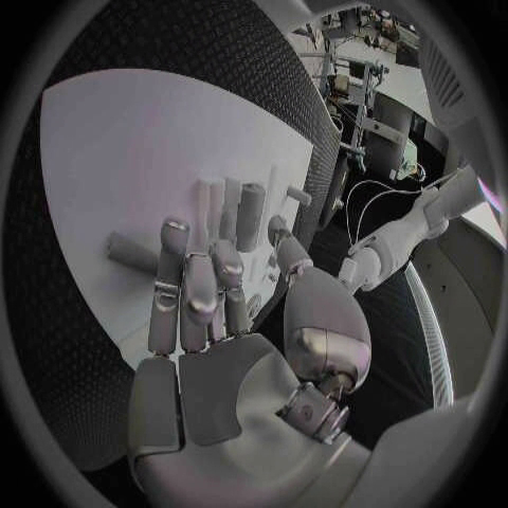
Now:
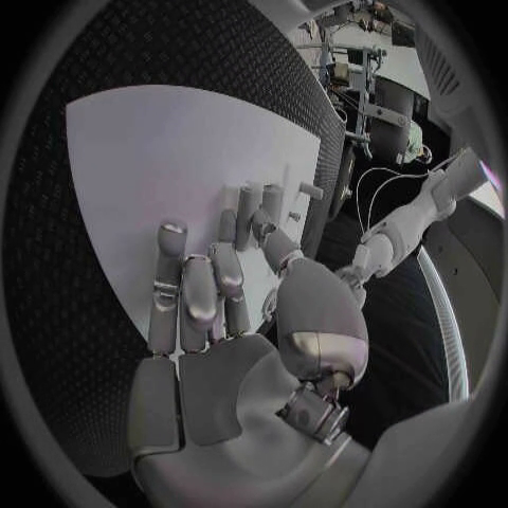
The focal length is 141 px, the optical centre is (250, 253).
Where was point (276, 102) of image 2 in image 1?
[271, 101]
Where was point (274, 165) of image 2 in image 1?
[262, 165]
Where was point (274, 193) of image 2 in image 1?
[256, 192]
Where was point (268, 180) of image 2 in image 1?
[254, 180]
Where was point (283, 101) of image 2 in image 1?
[278, 101]
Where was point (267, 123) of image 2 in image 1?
[256, 120]
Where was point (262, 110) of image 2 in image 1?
[253, 107]
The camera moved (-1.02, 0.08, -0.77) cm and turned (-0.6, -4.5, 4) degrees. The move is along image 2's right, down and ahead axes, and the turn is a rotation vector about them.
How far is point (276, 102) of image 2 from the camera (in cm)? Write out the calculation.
Match in image 1: (271, 101)
Lens distortion: too large to triangulate
Depth ≈ 13.5 cm
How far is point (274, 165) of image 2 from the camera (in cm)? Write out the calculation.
Match in image 1: (262, 165)
Lens distortion: too large to triangulate
Depth ≈ 17.0 cm
